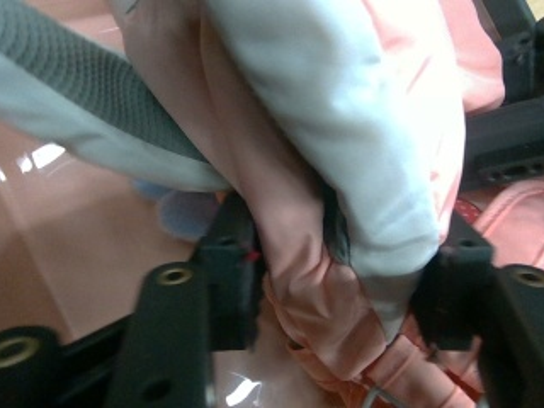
A straight line from the spot at (493, 225) to the glove @ (344, 128) would be 61 mm long.
As far as I can tell, the spot at (289, 36) is 55 mm from the camera.
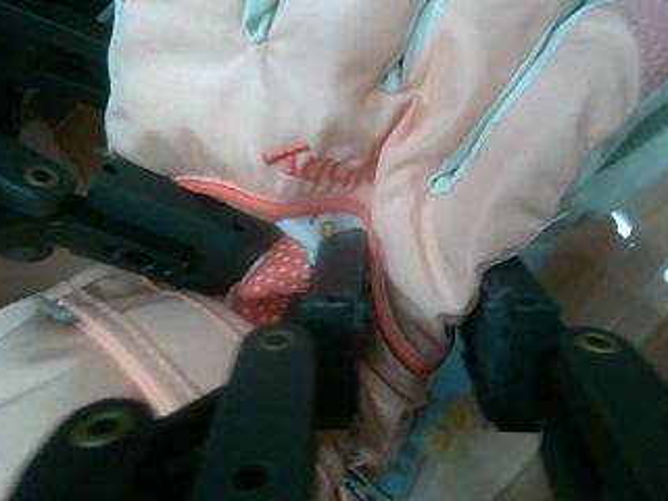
A straight line from the glove @ (339, 92) to the spot at (376, 115) would be 12 mm long.
As far as I can tell, the spot at (44, 199) is 85 mm from the camera.
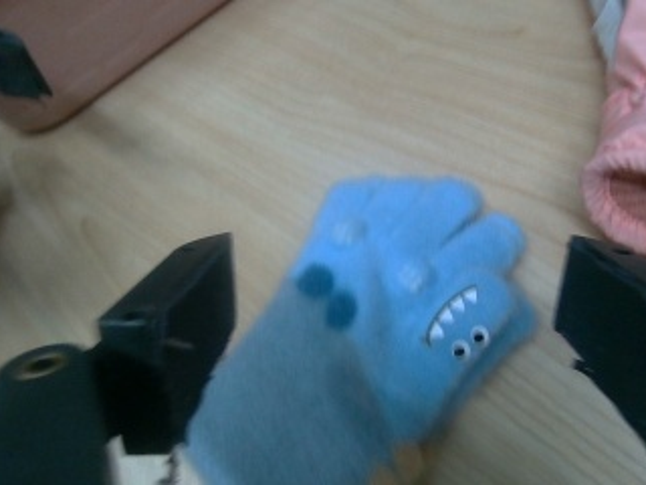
A straight line from the light blue glove @ (400, 312) to the spot at (305, 393) would be 42 mm long.
As far as I can tell, the spot at (414, 330) is 150 mm from the camera.
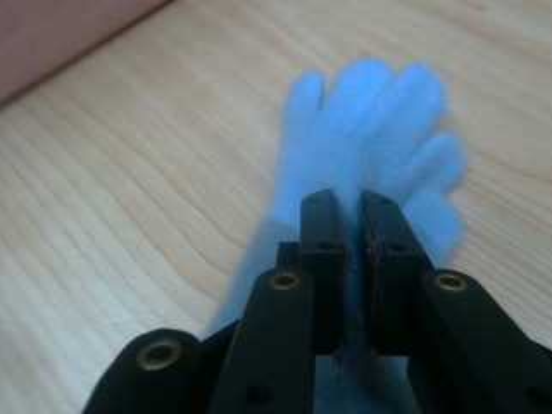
A straight line from the fabric @ (352, 207) to the spot at (140, 33) would be 146 mm long.
As far as I can tell, the fabric @ (352, 207) is 100 mm from the camera.
